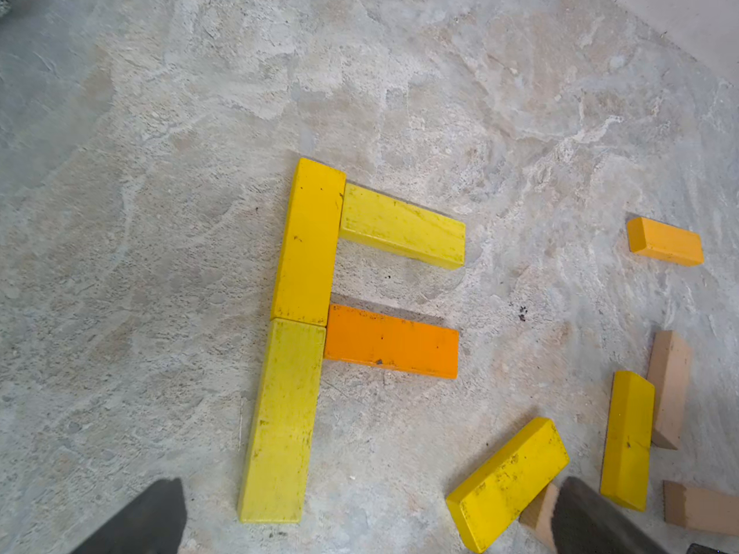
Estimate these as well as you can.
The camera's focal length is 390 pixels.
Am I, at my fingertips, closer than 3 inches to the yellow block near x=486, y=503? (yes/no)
No
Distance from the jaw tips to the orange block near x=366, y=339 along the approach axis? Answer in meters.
0.113 meters
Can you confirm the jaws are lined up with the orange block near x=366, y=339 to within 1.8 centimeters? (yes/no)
No
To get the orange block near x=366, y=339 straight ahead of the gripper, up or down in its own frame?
Down
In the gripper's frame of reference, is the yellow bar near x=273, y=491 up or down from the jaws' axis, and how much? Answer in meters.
Down by 0.077 meters
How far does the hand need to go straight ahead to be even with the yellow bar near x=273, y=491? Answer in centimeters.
5.4 centimeters
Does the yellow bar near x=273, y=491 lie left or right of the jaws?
Left
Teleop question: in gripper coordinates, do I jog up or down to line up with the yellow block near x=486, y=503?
Down
